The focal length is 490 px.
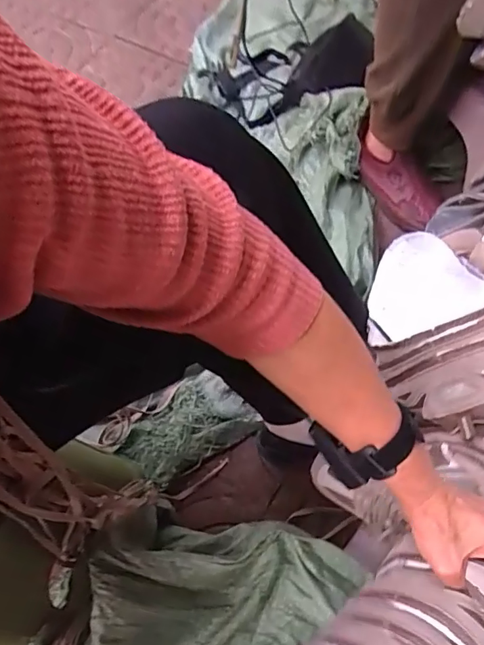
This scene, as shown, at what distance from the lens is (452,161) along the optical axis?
0.884 meters

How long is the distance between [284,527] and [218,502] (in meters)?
0.164

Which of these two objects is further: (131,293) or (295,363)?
(295,363)

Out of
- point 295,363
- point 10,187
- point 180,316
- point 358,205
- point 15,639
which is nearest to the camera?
point 10,187

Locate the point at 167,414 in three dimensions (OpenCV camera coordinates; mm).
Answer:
(-110, 150, 772)

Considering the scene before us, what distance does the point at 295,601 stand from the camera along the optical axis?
578 millimetres

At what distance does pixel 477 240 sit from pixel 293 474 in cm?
42.0

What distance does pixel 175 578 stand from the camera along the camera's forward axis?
552mm

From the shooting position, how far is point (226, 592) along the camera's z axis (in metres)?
0.593

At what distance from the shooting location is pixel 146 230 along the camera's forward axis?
25.2cm

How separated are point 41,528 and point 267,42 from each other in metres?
1.103

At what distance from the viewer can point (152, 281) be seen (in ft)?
0.857

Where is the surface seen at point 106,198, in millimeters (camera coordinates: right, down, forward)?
(-54, -48, 236)

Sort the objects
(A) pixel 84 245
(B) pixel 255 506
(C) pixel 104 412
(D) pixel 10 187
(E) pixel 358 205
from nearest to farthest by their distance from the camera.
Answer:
(D) pixel 10 187 < (A) pixel 84 245 < (C) pixel 104 412 < (B) pixel 255 506 < (E) pixel 358 205

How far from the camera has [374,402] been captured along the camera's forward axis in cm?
34.1

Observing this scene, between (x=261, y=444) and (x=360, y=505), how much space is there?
0.569 feet

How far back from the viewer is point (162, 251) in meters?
0.260

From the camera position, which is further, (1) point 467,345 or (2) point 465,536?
(1) point 467,345

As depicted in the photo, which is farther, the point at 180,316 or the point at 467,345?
the point at 467,345

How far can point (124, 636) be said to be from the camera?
1.783 feet

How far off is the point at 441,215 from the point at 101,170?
0.692 metres

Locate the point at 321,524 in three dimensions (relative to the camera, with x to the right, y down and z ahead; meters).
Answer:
(0.112, 0.293, 0.651)

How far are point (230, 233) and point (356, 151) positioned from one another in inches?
28.17
